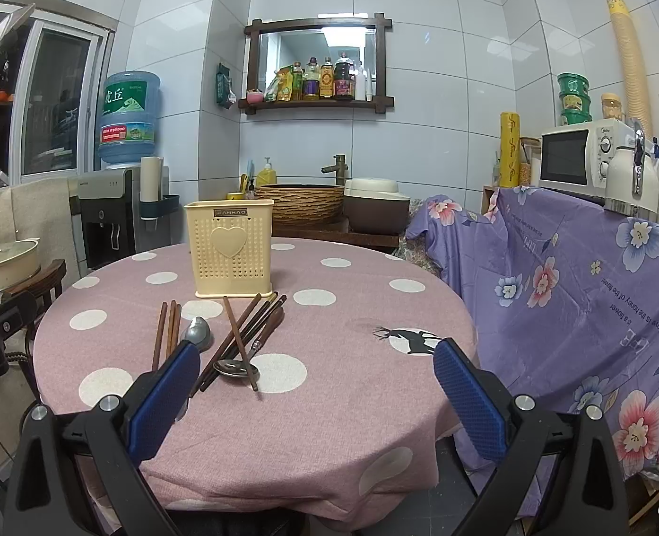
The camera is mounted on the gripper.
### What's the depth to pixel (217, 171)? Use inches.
The camera is 47.8 inches from pixel (217, 171).

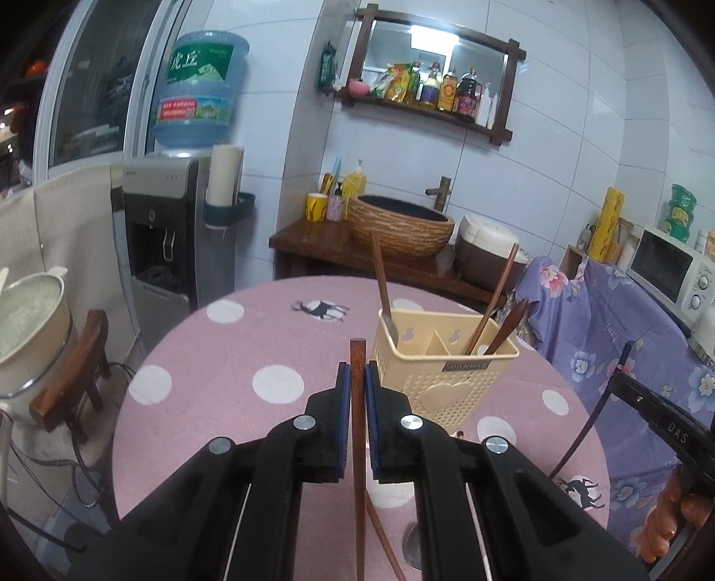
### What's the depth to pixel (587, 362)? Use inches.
The camera is 29.9 inches from pixel (587, 362).

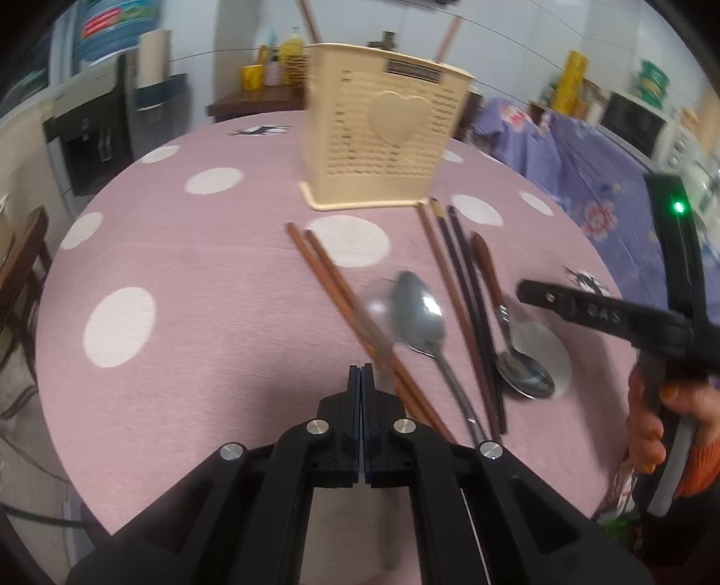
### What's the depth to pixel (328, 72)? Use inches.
The camera is 5.7 inches from pixel (328, 72).

